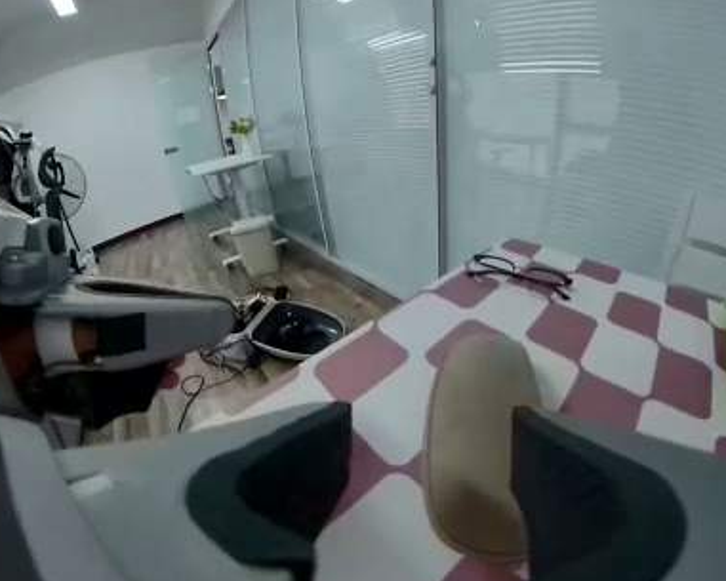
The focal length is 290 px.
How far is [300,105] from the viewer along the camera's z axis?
1.677 meters

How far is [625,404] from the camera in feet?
0.557

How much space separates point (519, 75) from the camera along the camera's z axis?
63.4 centimetres

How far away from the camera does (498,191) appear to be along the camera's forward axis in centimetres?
87.5

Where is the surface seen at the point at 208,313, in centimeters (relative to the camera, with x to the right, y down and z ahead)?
(-8.8, 1.4, 16.2)

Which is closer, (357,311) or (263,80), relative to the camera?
(357,311)

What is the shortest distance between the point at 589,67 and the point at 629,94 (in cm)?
13.1

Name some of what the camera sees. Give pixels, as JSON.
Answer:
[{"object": "glasses case", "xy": [481, 427]}]

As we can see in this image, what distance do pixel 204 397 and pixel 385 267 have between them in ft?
3.705

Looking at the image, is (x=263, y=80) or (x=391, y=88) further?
(x=263, y=80)

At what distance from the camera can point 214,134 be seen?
3.621 m

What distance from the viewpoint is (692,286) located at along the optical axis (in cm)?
42.3

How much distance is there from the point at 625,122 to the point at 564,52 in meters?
0.261

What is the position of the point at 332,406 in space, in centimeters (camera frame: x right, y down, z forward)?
(-1.1, 3.8, 9.5)

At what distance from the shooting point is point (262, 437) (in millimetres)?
70

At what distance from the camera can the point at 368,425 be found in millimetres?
220

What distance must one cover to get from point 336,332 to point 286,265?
3.673 ft

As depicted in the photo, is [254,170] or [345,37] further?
[254,170]
